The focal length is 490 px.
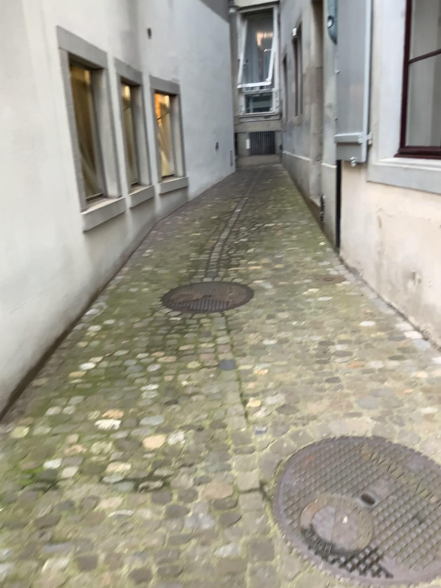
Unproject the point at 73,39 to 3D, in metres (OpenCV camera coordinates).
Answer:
(-1.06, -1.81, 3.57)

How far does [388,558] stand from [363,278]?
2623mm

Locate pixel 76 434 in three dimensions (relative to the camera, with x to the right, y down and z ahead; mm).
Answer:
(-703, 717, 2393)

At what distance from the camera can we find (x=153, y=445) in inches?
89.2

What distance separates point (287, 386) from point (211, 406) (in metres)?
0.43

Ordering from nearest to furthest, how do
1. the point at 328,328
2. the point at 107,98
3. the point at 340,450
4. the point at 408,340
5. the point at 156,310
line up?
the point at 340,450
the point at 408,340
the point at 328,328
the point at 156,310
the point at 107,98

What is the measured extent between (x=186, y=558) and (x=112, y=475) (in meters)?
0.55

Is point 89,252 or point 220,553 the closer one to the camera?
point 220,553

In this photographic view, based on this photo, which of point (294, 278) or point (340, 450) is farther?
point (294, 278)

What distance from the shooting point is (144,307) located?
379 centimetres

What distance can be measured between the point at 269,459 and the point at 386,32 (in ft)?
9.75

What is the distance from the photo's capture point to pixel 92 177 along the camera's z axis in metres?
4.02

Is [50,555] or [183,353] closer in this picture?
[50,555]

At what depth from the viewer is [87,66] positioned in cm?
401

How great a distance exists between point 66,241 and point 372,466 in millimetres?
2437

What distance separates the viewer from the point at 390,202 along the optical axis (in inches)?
132

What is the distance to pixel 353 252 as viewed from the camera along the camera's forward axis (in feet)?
13.8

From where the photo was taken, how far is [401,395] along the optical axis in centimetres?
246

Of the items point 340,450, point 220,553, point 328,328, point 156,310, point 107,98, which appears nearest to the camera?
point 220,553

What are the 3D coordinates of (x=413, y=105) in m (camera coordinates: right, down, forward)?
(1.39, -1.30, 3.50)

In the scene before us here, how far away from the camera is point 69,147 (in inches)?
136

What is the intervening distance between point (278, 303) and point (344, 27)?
2.39m

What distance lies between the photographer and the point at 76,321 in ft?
11.7
